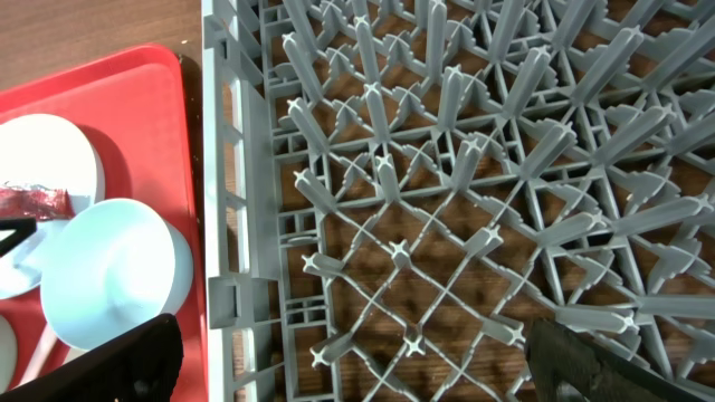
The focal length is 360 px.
> How far should the hand move laterally to line up with the red sachet wrapper? Tell me briefly.
Something like 31.0 centimeters to the left.
> please estimate depth for the red sachet wrapper
Answer in a sentence.
That's 34.2 centimeters.
